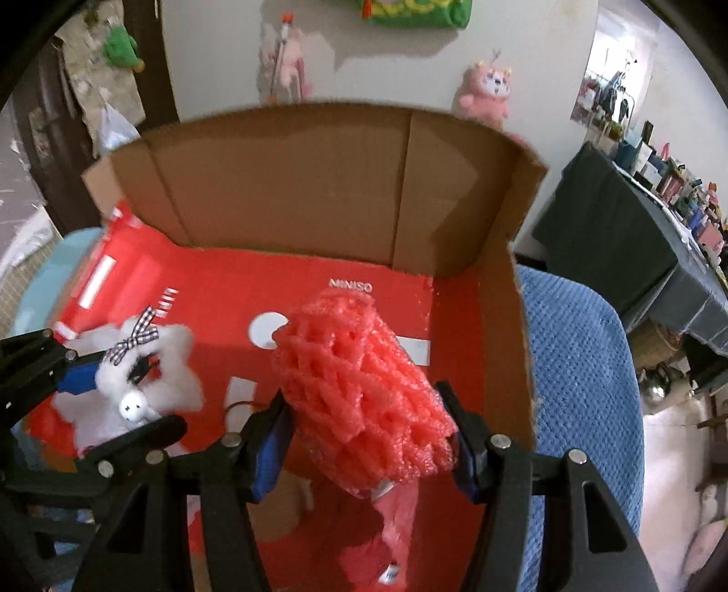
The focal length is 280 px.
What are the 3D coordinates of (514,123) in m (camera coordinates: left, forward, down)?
(-0.546, 0.728, -0.702)

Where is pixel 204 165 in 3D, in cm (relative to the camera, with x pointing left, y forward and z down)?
(12.4, 16.8, -11.7)

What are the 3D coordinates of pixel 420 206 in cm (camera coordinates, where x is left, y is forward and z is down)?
(-3.8, 17.9, -7.5)

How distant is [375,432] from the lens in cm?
7.2

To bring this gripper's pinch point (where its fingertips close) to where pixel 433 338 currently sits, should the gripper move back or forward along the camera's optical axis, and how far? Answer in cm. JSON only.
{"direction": "forward", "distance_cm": 7.5}

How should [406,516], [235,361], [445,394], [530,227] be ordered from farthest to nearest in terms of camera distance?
[530,227], [235,361], [406,516], [445,394]

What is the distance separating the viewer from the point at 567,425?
16.7 centimetres

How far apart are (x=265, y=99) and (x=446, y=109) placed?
725mm

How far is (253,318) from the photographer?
208mm

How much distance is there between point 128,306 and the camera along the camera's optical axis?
19.7cm

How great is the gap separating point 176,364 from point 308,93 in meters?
1.11

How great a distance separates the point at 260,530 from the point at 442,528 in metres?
0.11

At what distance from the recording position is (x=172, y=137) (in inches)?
5.62

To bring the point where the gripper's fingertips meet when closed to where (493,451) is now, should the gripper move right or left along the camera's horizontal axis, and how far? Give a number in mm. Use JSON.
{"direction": "right", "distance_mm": 37}

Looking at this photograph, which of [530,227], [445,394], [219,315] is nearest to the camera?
[445,394]

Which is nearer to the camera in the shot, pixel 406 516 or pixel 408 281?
pixel 406 516

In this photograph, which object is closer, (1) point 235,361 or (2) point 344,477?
(2) point 344,477

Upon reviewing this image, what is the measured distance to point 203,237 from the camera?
0.24 m

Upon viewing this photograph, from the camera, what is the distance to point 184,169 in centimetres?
17.0

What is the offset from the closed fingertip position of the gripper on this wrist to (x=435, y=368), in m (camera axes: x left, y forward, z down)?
(-0.049, 0.062, 0.000)

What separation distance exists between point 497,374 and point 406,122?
0.15m

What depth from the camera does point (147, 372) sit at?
0.361 feet

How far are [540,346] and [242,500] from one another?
0.782ft

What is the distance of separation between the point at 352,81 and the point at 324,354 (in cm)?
108.9

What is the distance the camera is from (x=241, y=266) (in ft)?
0.77

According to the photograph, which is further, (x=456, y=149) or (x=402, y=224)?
(x=402, y=224)

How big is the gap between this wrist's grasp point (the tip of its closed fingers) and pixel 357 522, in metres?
0.09
